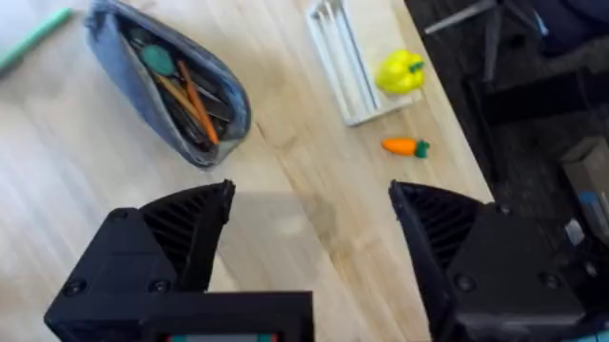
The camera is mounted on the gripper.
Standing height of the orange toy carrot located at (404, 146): 2.7 cm.
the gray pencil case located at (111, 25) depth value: 37.5 cm.
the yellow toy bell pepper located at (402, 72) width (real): 5.8 cm.
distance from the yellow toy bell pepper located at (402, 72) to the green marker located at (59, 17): 43.8 cm.
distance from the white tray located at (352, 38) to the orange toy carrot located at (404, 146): 18.3 cm.
